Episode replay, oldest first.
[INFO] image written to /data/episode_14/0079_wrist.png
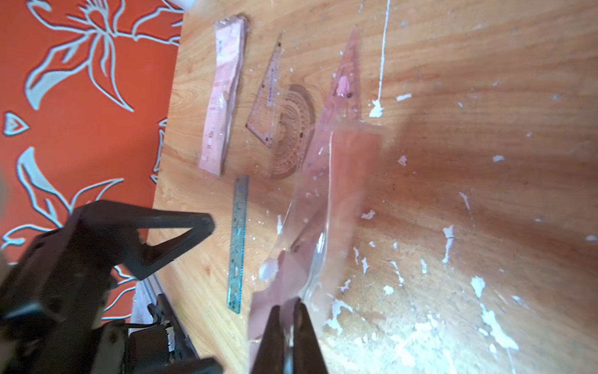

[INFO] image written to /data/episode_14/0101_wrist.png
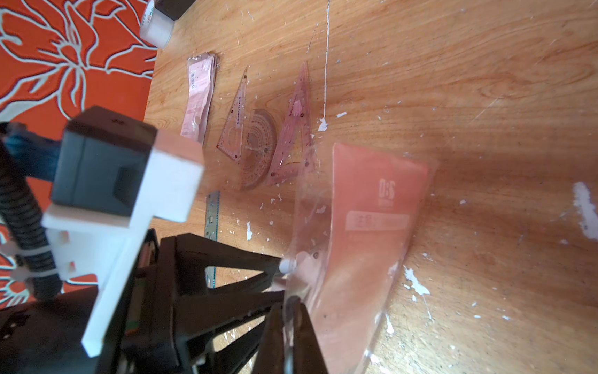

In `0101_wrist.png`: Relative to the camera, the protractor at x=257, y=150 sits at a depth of 0.289 m.
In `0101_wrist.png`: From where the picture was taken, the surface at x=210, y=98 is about 0.378 m away.
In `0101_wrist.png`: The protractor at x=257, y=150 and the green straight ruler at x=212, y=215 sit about 0.113 m from each other.
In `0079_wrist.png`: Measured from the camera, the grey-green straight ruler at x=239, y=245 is 0.300 m away.
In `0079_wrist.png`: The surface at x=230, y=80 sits 0.336 m from the camera.
